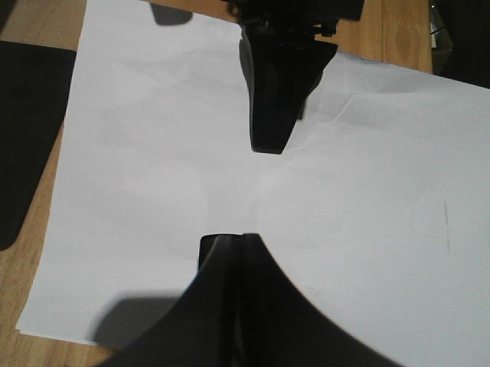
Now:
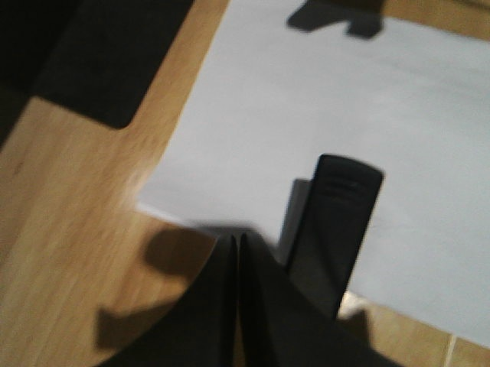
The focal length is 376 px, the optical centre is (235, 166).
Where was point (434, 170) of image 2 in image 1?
[334, 209]
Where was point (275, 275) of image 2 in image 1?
on the gripper
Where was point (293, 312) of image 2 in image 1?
on the gripper
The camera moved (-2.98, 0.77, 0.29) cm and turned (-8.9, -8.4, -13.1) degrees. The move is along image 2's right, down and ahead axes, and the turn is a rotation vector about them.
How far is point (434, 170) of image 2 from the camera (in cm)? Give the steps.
In image 1: (334, 209)
Lens distortion: small
Corrected for the turn = (334, 209) rotated by (8.9, 8.4, 13.1) degrees = (388, 180)
Parallax in x = 388 - 434 = -46 px
Pixels from centre = 388 - 235 = 153 px
Depth = (focal length × move right - pixels from centre × move ahead) / parallax = (376 × (-2.98) - 153 × 0.29) / (-46) = (-1120.48 - 44.37) / (-46) = -1164.85 / (-46) = 25.3 cm
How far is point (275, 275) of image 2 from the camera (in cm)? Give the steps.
In image 1: it moves with the camera, so can't triangulate
Estimated depth ≈ 9.0 cm
